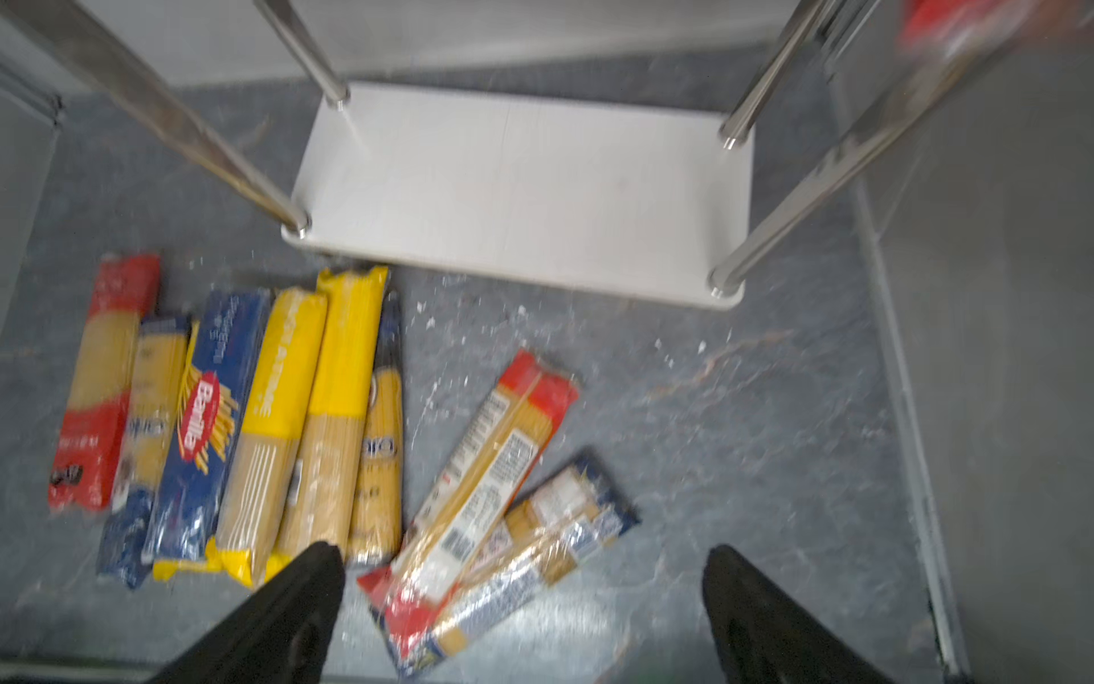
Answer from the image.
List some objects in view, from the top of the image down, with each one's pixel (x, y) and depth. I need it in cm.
1. yellow pasta package: [161, 357]; 45.0 cm
2. blue pasta package: [216, 382]; 40.7 cm
3. yellow pasta package: [508, 434]; 38.7 cm
4. yellow pasta package: [264, 460]; 37.2 cm
5. red pasta package: [86, 460]; 43.3 cm
6. yellow pasta package: [319, 503]; 37.9 cm
7. yellow pasta package: [578, 513]; 37.6 cm
8. yellow pasta package: [375, 532]; 39.0 cm

